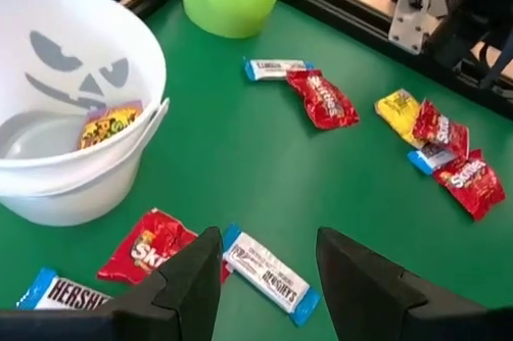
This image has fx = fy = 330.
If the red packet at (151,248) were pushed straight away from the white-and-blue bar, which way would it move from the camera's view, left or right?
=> left
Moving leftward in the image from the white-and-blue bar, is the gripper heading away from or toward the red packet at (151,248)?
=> toward
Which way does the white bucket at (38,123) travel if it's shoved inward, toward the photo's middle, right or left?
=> right
